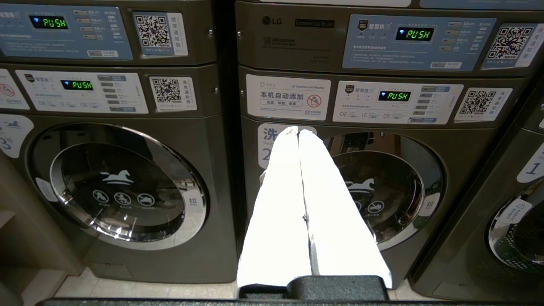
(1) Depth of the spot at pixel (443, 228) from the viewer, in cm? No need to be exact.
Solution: Roughly 102 centimeters.
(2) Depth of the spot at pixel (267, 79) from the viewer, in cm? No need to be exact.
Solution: Roughly 65 centimeters.
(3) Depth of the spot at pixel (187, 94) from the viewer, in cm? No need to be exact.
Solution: Roughly 69 centimeters.
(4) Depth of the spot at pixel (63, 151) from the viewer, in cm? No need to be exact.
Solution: Roughly 83 centimeters.
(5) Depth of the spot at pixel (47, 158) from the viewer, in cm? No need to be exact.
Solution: Roughly 85 centimeters.
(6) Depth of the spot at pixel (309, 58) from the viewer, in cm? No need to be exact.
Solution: Roughly 60 centimeters.
